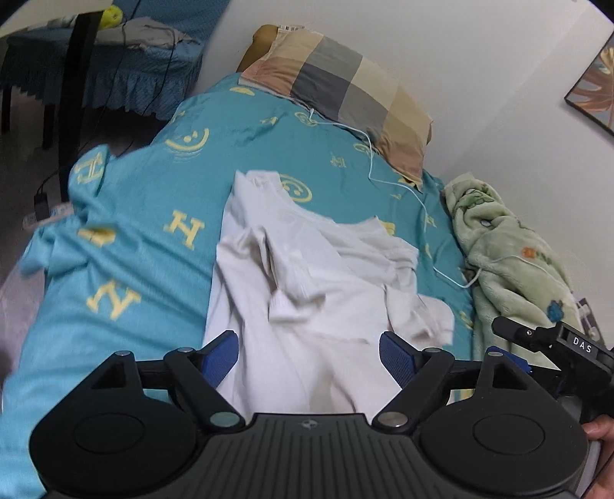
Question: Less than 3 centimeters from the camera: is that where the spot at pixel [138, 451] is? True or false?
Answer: false

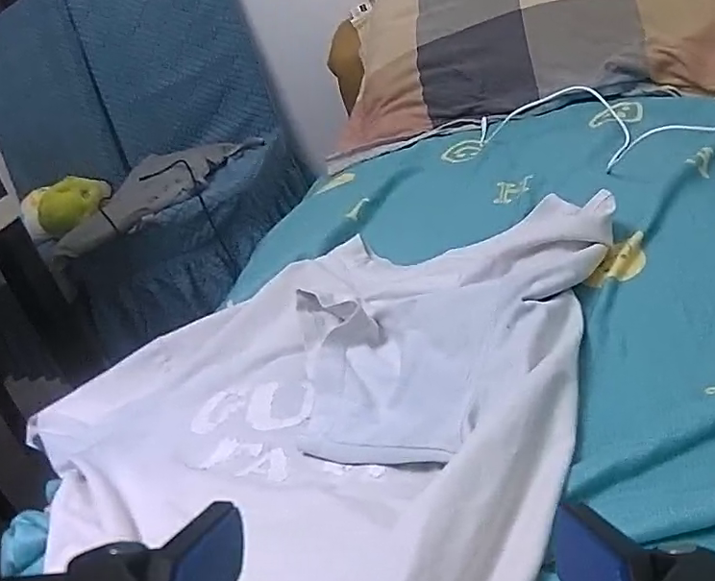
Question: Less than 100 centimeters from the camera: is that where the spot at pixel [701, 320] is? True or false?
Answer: true

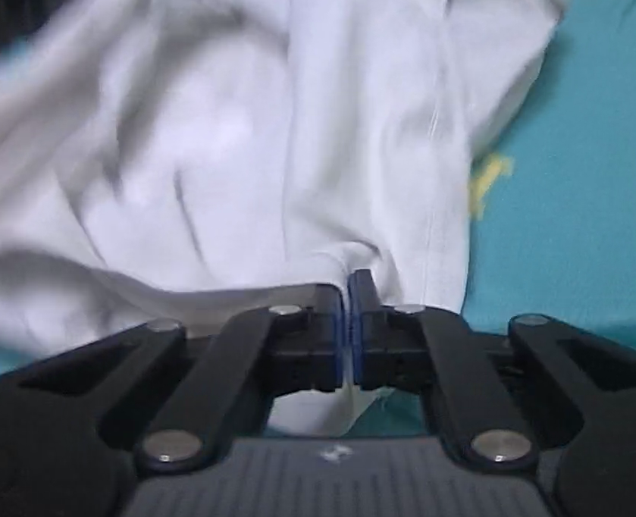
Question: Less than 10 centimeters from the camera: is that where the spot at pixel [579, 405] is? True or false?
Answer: true

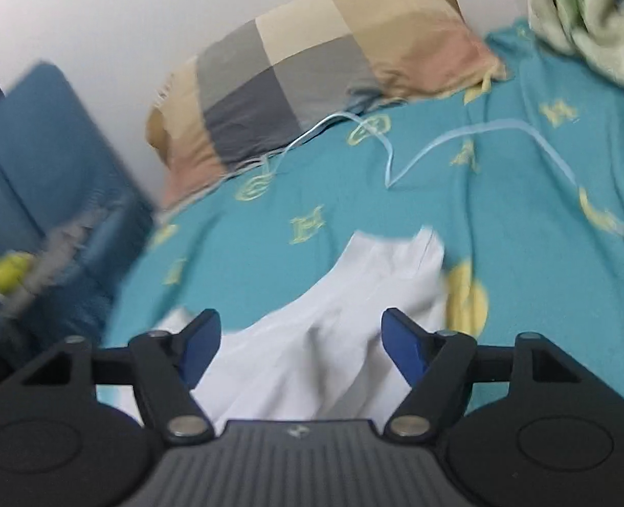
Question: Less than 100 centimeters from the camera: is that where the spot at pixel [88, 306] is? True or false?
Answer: true

